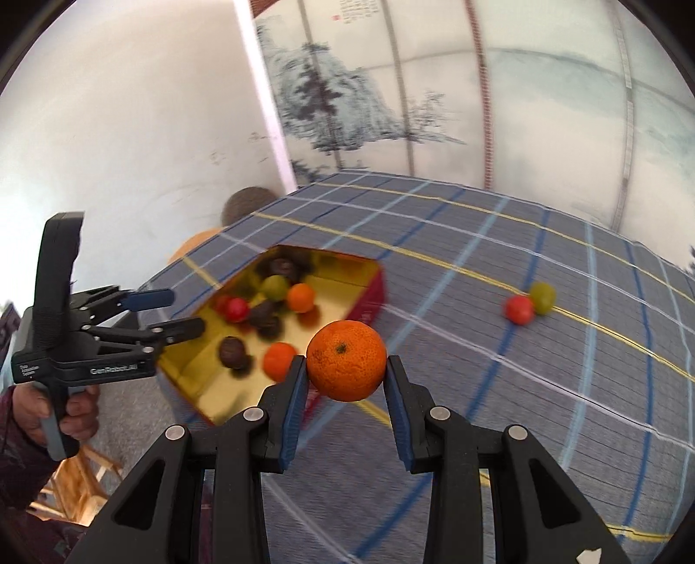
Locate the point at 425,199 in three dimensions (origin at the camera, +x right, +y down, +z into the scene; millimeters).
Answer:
(171, -208, 538)

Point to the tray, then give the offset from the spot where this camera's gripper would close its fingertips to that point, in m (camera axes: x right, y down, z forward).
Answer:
(368, 299), offset (0.022, -0.032, 0.143)

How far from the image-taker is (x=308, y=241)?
47.5cm

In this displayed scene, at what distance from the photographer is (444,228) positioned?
42.9cm

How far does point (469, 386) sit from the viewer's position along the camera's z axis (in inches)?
8.38

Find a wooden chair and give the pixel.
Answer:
[82, 481]

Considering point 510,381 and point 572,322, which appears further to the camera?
point 572,322

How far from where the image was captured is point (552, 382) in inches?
7.46

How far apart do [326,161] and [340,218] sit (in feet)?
4.029

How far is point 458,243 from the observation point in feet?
1.272

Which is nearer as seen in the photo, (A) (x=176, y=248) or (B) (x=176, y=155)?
(B) (x=176, y=155)

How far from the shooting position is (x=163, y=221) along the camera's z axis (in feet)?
4.445

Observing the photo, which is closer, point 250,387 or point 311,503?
point 311,503

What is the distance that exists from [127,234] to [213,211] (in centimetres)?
62.1

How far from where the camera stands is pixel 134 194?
3.745 feet

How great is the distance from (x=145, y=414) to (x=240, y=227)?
1.098 metres

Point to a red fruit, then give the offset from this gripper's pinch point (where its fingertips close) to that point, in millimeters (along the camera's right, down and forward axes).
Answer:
[518, 309], offset (180, -21, 111)

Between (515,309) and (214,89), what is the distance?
1.956 m

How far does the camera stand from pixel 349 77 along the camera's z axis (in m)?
1.036

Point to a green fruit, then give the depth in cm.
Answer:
(542, 297), 23.7 cm

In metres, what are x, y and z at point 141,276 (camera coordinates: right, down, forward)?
(-1.322, -0.121, 1.353)
